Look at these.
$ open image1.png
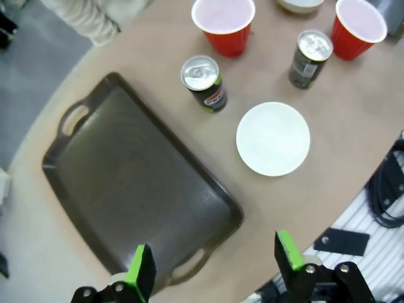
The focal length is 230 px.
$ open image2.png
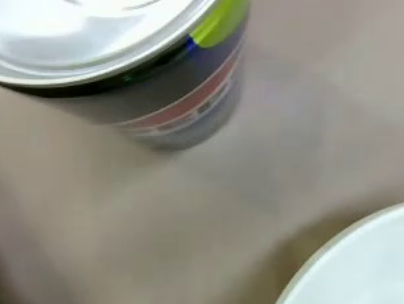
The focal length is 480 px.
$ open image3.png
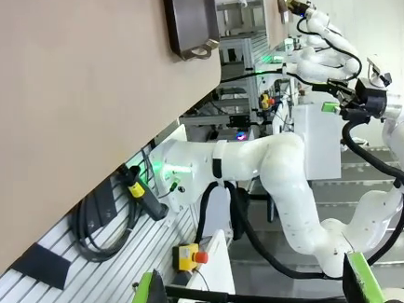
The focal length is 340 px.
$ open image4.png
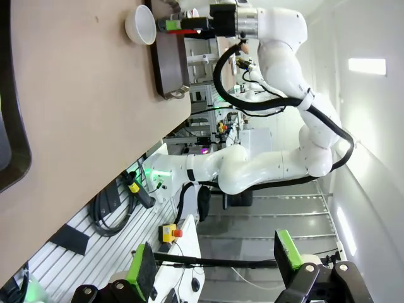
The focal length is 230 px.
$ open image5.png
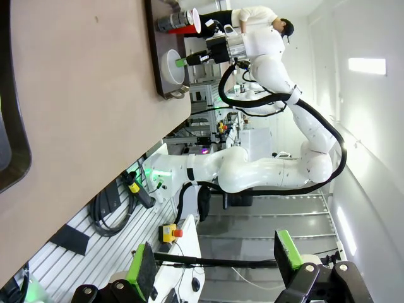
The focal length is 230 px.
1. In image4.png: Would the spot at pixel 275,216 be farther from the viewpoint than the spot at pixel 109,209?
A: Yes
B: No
A
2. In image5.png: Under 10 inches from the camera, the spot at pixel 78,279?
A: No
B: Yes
A
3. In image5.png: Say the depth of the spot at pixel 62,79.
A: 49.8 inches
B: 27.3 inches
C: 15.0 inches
C
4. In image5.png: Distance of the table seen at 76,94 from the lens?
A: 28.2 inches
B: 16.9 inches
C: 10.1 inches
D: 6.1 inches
B
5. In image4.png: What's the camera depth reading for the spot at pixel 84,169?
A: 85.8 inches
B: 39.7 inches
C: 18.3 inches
C
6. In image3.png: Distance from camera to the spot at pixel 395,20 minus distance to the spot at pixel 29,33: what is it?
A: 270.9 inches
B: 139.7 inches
B
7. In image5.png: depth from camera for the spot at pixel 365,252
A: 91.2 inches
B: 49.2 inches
A
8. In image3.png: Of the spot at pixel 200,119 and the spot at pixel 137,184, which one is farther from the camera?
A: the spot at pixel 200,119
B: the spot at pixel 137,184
A
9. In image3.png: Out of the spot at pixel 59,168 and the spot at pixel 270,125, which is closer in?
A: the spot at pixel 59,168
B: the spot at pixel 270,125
A
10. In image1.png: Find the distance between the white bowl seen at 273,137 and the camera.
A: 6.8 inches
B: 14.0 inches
B
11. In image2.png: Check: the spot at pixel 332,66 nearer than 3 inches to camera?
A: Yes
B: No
B
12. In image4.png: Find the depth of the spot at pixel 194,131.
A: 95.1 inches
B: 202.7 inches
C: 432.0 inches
A
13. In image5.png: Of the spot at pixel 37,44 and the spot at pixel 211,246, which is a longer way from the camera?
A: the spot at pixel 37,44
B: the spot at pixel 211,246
B
